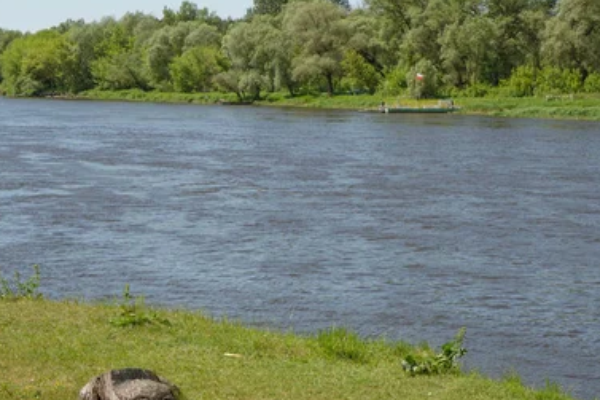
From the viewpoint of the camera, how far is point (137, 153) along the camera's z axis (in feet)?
179

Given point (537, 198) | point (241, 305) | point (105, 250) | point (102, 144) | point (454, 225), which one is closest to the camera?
point (241, 305)

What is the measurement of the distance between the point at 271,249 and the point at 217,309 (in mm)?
6837

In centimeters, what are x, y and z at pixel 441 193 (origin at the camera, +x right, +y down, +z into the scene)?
(560, -25, 3936)

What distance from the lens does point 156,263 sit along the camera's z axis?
82.4 ft

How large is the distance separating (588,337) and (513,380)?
181 inches

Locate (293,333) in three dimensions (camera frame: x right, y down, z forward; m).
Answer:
(-0.12, 2.46, 18.23)

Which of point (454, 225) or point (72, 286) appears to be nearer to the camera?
point (72, 286)

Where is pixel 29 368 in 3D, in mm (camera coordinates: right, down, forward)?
(-3790, 2362, 13787)

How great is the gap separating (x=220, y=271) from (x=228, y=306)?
352 cm

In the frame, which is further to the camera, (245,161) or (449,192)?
(245,161)

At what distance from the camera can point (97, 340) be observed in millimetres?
15653

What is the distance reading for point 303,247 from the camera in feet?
90.5

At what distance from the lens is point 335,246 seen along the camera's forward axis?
27953mm

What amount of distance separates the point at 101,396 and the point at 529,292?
1322 cm

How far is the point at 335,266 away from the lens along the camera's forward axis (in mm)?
25012

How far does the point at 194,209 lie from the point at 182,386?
2132cm

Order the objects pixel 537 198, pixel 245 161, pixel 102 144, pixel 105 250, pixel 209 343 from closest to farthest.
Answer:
pixel 209 343, pixel 105 250, pixel 537 198, pixel 245 161, pixel 102 144

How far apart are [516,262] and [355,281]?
514 cm

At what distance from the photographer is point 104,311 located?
712 inches

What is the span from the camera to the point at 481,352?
1790 cm

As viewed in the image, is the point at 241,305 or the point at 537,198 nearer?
the point at 241,305

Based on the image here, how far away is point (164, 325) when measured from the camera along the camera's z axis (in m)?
17.2
